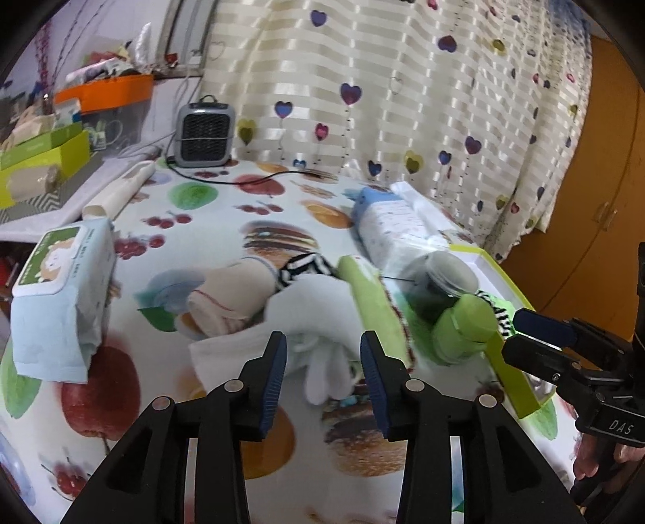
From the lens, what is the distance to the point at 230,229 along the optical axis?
293mm

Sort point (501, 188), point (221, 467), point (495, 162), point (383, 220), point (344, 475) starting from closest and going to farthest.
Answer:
point (221, 467)
point (344, 475)
point (383, 220)
point (495, 162)
point (501, 188)

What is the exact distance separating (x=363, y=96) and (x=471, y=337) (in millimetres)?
650

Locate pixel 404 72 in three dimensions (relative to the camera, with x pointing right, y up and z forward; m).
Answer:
(0.222, 0.536, 0.473)

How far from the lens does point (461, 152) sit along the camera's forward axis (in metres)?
0.671

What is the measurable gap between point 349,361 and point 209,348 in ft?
0.311

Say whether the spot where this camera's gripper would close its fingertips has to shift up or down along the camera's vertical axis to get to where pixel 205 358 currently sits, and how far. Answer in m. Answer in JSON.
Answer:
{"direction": "down", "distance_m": 0.023}

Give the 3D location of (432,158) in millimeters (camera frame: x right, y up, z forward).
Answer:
(339, 354, 650)

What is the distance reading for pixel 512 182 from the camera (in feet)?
2.432

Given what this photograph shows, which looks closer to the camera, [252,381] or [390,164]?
[252,381]

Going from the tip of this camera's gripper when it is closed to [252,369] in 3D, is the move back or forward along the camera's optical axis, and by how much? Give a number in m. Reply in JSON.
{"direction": "back", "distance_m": 0.044}

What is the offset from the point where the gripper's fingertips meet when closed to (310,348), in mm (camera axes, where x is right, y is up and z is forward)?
(-7, -11, 18)

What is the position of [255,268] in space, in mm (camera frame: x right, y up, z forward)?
(-52, 4, 193)

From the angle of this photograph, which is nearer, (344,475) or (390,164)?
(344,475)

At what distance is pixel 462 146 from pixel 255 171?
2.216 ft

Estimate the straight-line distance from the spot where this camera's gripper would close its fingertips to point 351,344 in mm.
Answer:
22

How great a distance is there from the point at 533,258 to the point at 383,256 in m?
0.999

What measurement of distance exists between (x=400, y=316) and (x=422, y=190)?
2.197ft

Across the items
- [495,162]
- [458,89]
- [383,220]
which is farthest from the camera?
[495,162]

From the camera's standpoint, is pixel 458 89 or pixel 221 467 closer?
pixel 221 467

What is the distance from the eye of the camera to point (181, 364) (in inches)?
6.20

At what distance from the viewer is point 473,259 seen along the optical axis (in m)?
0.405

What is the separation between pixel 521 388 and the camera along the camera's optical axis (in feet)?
0.620

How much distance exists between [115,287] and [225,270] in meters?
0.128

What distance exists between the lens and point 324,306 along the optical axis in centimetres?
14.9

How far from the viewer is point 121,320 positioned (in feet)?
0.531

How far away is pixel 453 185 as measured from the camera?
29.89 inches
